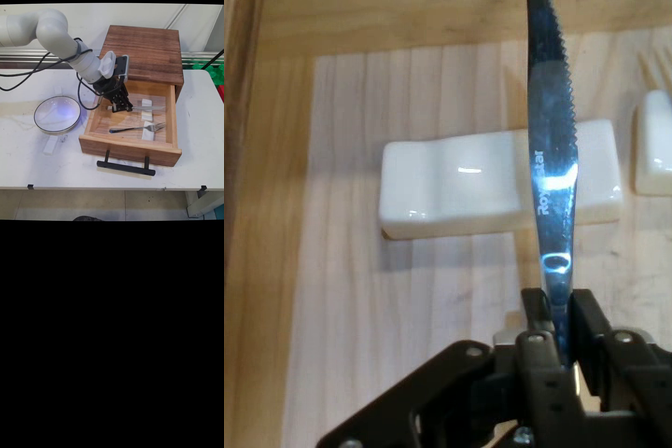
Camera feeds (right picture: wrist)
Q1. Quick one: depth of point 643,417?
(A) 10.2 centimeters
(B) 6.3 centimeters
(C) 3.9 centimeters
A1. (A)

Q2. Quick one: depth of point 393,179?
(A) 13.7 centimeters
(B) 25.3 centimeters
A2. (B)

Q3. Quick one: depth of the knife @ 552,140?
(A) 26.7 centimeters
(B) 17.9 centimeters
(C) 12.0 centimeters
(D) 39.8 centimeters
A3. (B)

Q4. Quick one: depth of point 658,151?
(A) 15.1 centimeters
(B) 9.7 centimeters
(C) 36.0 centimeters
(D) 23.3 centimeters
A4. (D)

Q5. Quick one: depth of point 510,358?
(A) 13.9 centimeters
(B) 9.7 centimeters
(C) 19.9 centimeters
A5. (A)

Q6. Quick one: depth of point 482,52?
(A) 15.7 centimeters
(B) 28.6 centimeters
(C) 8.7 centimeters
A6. (B)

